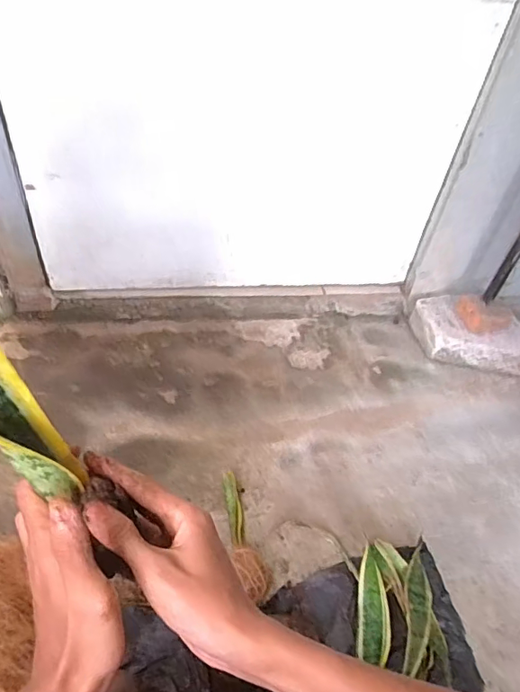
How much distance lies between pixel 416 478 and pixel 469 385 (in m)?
0.284

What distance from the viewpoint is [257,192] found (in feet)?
3.798

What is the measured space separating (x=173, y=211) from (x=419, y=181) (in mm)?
510

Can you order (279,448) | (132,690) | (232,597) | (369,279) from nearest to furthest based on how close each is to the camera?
(232,597) → (132,690) → (279,448) → (369,279)

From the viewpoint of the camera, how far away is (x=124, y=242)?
111.1 centimetres

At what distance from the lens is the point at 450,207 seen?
1160 millimetres

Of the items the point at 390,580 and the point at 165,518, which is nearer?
the point at 165,518

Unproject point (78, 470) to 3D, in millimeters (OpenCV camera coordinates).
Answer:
(-113, 78, 301)

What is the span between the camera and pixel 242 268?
4.026 ft

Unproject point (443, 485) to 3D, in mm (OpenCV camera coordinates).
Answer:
(329, 259, 905)

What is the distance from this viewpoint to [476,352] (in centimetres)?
114.3

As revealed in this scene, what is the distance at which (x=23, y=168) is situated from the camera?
0.958m

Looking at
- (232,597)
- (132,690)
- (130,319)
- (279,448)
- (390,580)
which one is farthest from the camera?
(130,319)

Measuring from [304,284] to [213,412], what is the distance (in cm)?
45.2

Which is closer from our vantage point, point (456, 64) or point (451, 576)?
point (451, 576)

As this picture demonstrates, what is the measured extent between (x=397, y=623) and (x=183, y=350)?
2.212 ft

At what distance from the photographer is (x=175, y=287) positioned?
1.212m

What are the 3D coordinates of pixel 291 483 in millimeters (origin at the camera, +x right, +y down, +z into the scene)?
(54, 251, 880)

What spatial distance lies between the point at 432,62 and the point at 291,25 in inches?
10.02

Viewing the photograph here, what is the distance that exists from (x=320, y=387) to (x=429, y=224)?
1.406 feet

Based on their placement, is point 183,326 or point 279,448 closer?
point 279,448

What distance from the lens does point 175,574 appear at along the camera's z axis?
26.9 cm

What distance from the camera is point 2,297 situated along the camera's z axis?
1114 mm
